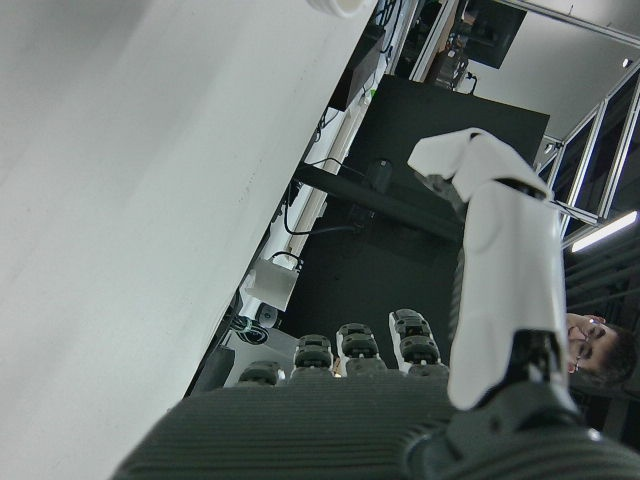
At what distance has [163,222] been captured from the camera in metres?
0.367

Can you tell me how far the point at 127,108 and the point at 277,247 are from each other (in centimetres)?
79.5

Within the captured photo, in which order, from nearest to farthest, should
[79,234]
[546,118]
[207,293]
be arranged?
[79,234]
[207,293]
[546,118]

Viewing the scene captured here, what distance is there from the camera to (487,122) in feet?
2.722

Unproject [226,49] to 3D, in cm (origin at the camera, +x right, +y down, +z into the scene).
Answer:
(-7.3, -14.9, 35.5)

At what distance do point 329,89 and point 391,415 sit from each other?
2.036 feet

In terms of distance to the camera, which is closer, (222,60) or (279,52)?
(222,60)

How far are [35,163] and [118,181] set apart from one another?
0.067 meters

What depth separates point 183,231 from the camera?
40.5cm

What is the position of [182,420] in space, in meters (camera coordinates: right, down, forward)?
(-0.029, 0.037, 0.096)

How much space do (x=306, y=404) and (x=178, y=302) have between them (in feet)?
1.252

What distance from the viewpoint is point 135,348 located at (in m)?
0.406

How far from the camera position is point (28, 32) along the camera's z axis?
0.647 feet

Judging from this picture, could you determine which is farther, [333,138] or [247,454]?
[333,138]

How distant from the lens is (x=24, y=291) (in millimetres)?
254

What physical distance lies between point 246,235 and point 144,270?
0.209 m

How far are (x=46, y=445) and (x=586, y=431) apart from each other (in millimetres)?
370

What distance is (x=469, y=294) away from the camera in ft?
0.331

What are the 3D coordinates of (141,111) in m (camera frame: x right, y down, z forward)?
(-0.112, -0.082, 0.288)

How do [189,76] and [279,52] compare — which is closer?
[189,76]

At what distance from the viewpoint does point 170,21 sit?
0.922 ft

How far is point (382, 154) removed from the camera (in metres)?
0.858

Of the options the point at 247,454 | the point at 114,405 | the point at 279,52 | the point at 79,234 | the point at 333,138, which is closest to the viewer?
the point at 247,454
